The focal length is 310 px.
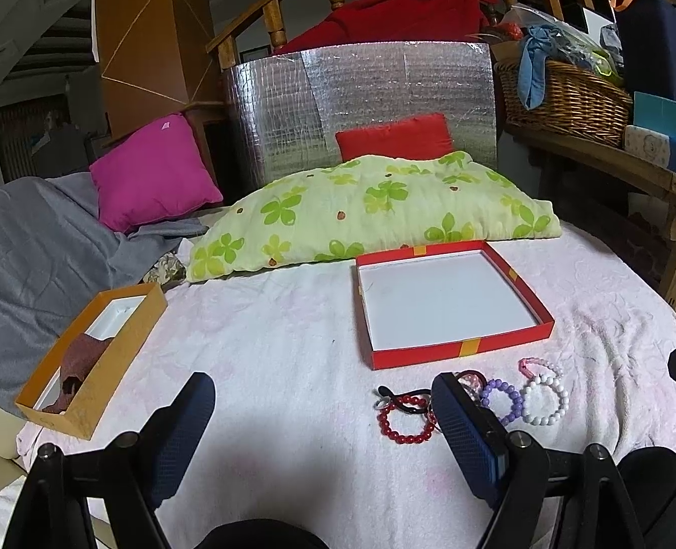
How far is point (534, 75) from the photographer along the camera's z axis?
0.582 m

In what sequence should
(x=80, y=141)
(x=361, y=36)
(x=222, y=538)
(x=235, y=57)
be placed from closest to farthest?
(x=222, y=538)
(x=361, y=36)
(x=235, y=57)
(x=80, y=141)

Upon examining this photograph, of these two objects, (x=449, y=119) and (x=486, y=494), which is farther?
(x=449, y=119)

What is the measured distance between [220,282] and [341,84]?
0.850m

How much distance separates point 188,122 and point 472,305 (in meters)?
1.000

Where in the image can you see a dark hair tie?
(404, 400)

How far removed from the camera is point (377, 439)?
290 mm

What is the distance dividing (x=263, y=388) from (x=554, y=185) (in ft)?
4.394

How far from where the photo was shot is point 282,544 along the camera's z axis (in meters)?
0.165

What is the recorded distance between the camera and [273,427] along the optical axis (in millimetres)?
316

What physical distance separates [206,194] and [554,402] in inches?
37.11

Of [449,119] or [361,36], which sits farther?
[449,119]

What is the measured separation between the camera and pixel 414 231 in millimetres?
620

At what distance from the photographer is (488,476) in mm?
62

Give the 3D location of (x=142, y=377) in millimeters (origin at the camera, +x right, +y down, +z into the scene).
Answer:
(-315, 164, 405)

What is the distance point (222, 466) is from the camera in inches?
10.73

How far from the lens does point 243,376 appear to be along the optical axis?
0.390 meters

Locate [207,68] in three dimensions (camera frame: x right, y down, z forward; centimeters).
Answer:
(-50.1, -83.4, 94.9)

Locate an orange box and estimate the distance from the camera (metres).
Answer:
(89,350), 0.400 metres
